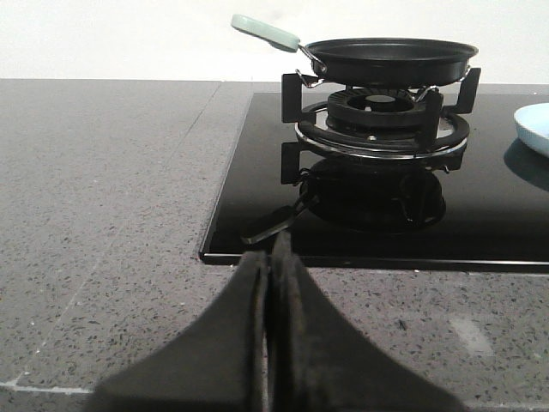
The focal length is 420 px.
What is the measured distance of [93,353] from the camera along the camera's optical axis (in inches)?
7.47

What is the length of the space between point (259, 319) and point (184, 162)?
318 mm

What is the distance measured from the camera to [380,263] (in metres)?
0.25

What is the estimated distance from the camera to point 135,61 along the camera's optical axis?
70.2 centimetres

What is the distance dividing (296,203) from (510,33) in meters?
0.56

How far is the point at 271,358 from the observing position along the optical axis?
3.97 inches

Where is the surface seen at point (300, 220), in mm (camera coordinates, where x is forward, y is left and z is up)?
(288, -17, -23)

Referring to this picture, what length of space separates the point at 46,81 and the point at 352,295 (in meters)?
0.68

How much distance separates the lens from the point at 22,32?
684 mm

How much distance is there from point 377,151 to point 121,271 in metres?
0.24

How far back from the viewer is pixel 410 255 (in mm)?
252

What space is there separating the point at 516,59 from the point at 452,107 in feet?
1.00

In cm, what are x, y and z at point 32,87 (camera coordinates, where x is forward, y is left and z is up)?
(66.4, 38.0, 15.6)

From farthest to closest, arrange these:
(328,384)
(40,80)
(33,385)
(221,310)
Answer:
(40,80) → (33,385) → (221,310) → (328,384)

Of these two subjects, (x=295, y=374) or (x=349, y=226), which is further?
(x=349, y=226)

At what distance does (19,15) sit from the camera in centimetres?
67.3

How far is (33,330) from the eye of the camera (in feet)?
0.67

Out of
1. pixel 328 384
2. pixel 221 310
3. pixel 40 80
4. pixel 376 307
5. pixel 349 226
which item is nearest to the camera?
pixel 328 384

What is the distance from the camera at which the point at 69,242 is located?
0.27m

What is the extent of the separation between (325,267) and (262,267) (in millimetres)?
145

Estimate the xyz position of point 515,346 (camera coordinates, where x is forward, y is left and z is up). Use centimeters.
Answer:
(19.3, -10.9, -7.3)

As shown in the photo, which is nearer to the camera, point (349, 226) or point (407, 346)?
point (407, 346)

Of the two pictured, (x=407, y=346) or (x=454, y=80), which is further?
(x=454, y=80)
